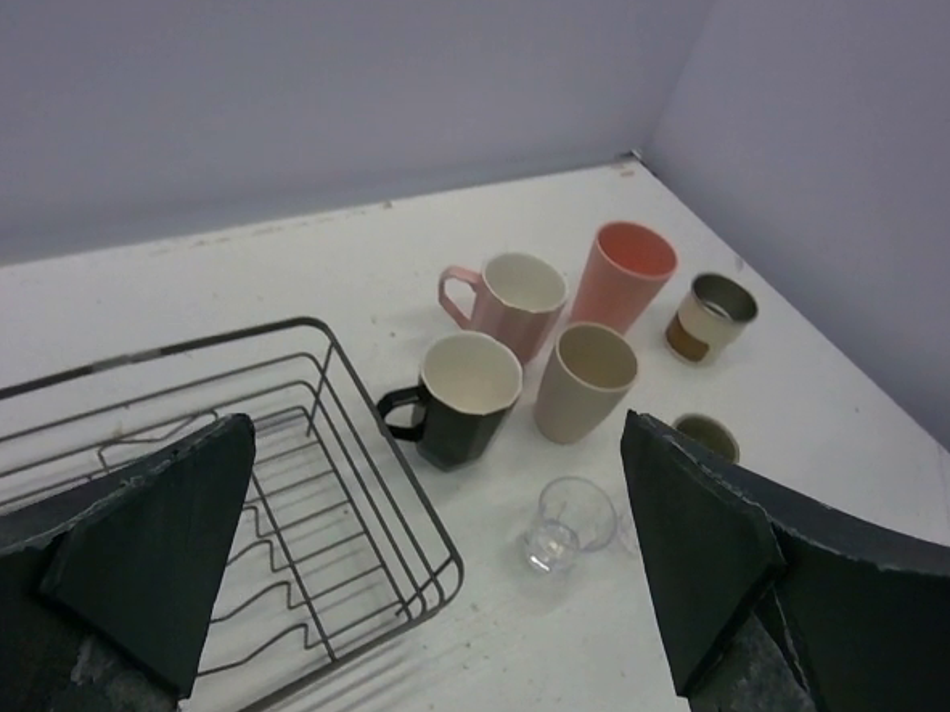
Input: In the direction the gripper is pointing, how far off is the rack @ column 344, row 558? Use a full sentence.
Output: Along where the gripper points, the separation between its tips and the rack is 0.128 m.
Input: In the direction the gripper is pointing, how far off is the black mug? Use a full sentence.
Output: Along where the gripper points, the separation between its tips and the black mug is 0.238 m.
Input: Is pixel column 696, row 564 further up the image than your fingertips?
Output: No.
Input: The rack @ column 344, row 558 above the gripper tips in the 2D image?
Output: No.
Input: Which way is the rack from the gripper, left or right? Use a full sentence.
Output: The lateral correction needed for the rack is to the left.
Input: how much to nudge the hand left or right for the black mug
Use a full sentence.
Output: The TCP must translate sideways to align with the black mug, by 0.009 m right.
